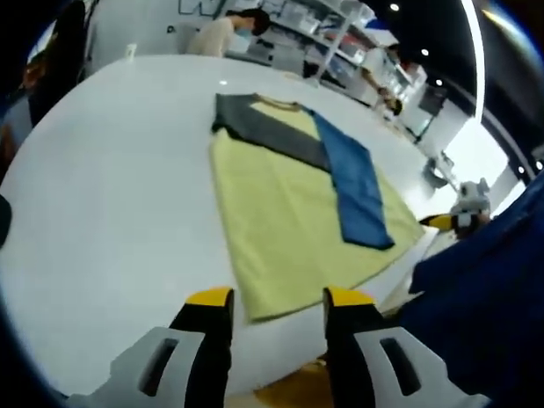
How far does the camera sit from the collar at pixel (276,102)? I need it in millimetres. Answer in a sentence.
The collar at pixel (276,102) lies at roughly 422 millimetres from the camera.
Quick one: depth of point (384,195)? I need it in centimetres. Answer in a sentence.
Point (384,195) is at a depth of 32.0 centimetres.
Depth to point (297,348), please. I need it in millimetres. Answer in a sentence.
The camera sees point (297,348) at a depth of 111 millimetres.
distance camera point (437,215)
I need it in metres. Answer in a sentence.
The camera is separated from point (437,215) by 0.263 metres.
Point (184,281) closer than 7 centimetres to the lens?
no
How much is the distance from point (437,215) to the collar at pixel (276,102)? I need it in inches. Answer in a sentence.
The straight-line distance between point (437,215) and the collar at pixel (276,102) is 17.8 inches.
